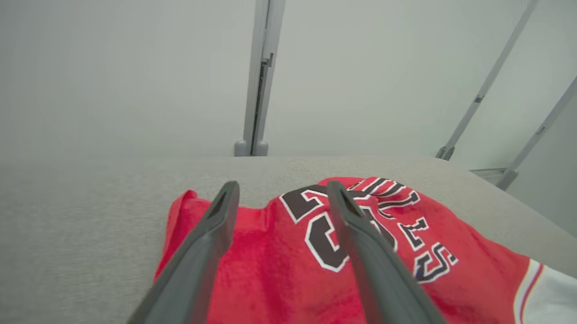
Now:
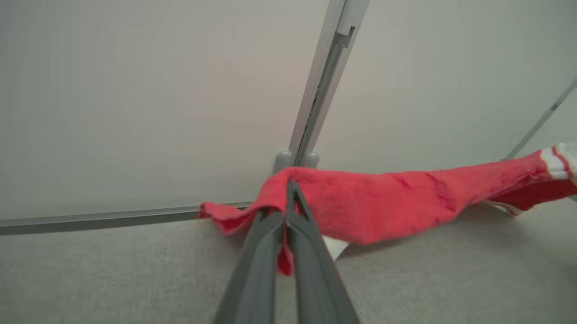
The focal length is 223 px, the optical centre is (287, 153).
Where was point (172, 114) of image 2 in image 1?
[159, 112]
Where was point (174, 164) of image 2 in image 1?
[162, 147]
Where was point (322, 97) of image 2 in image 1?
[261, 100]
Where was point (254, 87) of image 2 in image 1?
[211, 94]
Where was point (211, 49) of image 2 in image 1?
[182, 72]
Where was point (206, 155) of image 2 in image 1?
[183, 141]
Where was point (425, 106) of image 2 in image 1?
[345, 104]
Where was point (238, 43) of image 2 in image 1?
[198, 68]
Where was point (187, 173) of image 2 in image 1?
[171, 155]
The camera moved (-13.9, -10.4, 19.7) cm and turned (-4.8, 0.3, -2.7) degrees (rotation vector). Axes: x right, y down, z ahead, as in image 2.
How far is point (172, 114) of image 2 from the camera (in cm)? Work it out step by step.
In image 1: (159, 112)
Lens distortion: small
With the camera's turn undone = (159, 112) rotated by (4.8, -0.3, 2.7) degrees = (157, 86)
Shift in y = 86 - 114 = -28 px
Pixels from centre = 86 - 153 = -67 px
Depth = (focal length · move down - pixels from centre · move ahead) / shift = (223 · (-10.4) - (-67) · 19.7) / (-28) = (-2319.2 - (-1319.9)) / (-28) = -999.3 / (-28) = 35.7 cm
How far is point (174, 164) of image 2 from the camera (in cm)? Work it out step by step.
In image 1: (162, 147)
Lens distortion: small
With the camera's turn undone = (162, 147) rotated by (4.8, -0.3, 2.7) degrees = (160, 122)
Shift in y = 122 - 164 = -42 px
Pixels from centre = 122 - 153 = -31 px
Depth = (focal length · move down - pixels from centre · move ahead) / shift = (223 · (-10.4) - (-31) · 19.7) / (-42) = (-2319.2 - (-610.7)) / (-42) = -1708.5 / (-42) = 40.7 cm
